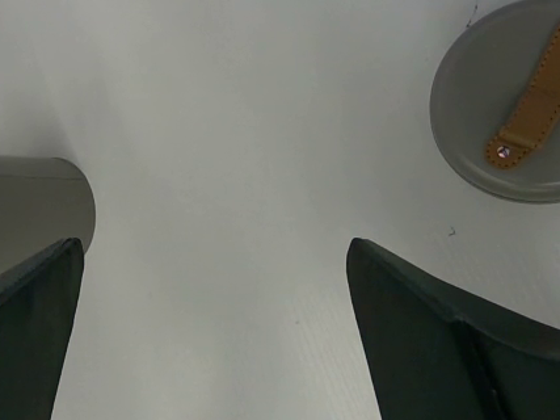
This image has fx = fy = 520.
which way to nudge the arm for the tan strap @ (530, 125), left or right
right
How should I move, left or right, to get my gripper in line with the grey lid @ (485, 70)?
right
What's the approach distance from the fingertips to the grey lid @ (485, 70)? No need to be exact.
approximately 14 centimetres
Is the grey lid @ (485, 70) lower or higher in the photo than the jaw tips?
higher
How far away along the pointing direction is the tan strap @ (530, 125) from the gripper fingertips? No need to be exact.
approximately 10 centimetres
